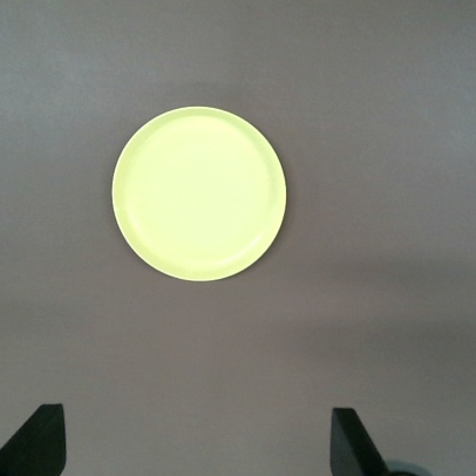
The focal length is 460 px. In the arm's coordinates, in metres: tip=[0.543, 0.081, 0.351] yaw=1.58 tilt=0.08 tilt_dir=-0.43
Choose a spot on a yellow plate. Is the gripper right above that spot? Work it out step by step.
Yellow plate: pixel (199, 194)
Where the gripper would land: (230, 249)
Gap right in the image ≈ -0.032 m
Gap up in the image ≈ 0.061 m
Image right, in the arm's axes = (cos(yaw), sin(yaw)) = (cos(1.58), sin(1.58)) = (-0.009, 1.000)
Image up, in the arm's axes = (-sin(yaw), cos(yaw)) = (-1.000, -0.009)
Move = gap right × image right + gap up × image up = -0.032 × (-0.009, 1.000) + 0.061 × (-1.000, -0.009) = (-0.061, -0.033) m
New position = tip + move = (0.543, 0.081) + (-0.061, -0.033) = (0.482, 0.048) m
Length of the move = √((-0.061)² + (-0.033)²) = 0.069 m
Lined up (within 0.02 m)? 0.069 ≥ 0.02, so no
